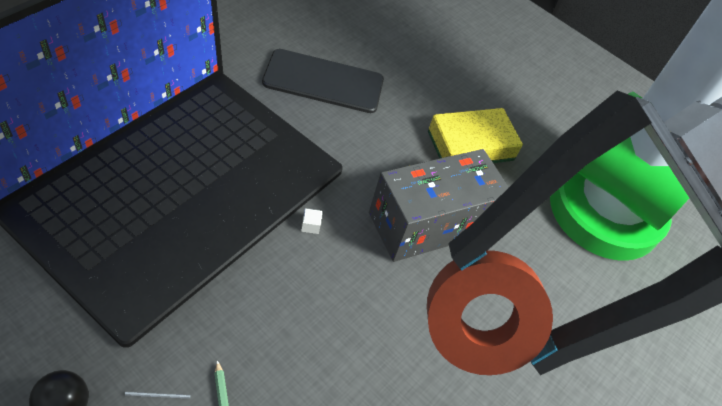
- depth of the sponge seen at (475,134)
- 0.808 metres
- Of the two, the spot at (7,139) and the spot at (213,138), which is closest to the camera?
- the spot at (7,139)
- From this vantage point, how far off is the block seen at (311,221)?
- 0.708 metres
- How far back from the lens is the laptop seen at (120,136)?
- 0.742 metres
- How far away from the viewer does the spot at (81,26) sit?
- 0.624 metres
- Is the spot at (23,180) farther from the camera than the spot at (637,104)?
- yes
